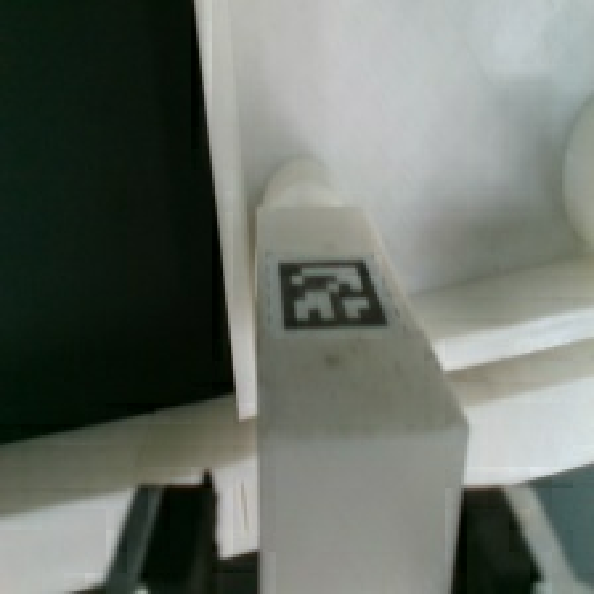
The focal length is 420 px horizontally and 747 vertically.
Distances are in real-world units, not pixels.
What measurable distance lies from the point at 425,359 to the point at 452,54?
10.1cm

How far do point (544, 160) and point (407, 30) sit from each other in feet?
0.20

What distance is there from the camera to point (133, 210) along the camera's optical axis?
0.15 metres

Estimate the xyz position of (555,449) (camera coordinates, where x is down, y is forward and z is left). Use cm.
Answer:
(3.2, 15.1, -9.1)

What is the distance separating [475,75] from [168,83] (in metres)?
0.11

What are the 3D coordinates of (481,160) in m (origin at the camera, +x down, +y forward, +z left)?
(-0.028, 0.156, -0.067)

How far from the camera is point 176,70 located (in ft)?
0.47

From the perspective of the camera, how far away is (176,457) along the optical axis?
0.15 m

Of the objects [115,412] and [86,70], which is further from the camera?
[115,412]

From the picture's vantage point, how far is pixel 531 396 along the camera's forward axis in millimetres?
147

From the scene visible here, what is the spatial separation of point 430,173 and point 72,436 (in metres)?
0.15

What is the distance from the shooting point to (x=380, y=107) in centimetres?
15.0

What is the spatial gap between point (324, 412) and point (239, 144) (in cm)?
9.6

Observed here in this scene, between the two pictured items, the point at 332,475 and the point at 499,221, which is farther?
the point at 499,221

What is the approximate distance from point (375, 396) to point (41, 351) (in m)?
0.15

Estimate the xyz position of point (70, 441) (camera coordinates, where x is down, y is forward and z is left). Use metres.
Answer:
(0.032, 0.161, 0.089)

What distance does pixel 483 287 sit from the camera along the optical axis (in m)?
0.16

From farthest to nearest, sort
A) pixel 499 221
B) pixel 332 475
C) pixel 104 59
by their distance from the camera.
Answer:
pixel 499 221
pixel 104 59
pixel 332 475

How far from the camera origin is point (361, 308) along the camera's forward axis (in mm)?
84

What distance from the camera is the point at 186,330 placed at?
162mm

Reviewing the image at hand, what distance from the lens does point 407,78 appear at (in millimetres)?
148

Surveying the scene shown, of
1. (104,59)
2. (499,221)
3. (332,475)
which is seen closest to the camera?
(332,475)

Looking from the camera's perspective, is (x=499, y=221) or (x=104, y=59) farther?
(x=499, y=221)
